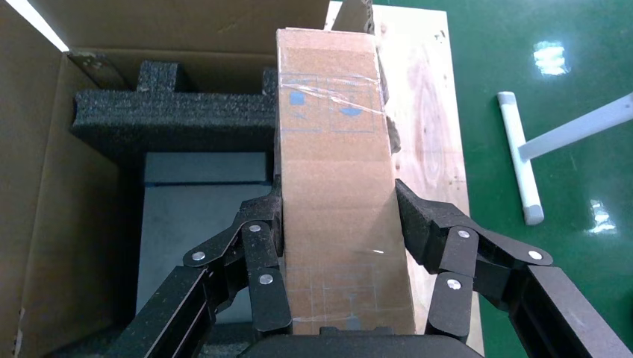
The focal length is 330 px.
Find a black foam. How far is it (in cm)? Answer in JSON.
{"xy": [154, 118], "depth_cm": 35.4}
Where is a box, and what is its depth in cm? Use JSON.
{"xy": [71, 198], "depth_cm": 35.5}
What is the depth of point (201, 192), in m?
0.439
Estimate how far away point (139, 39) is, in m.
0.351
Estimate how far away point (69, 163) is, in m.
0.353
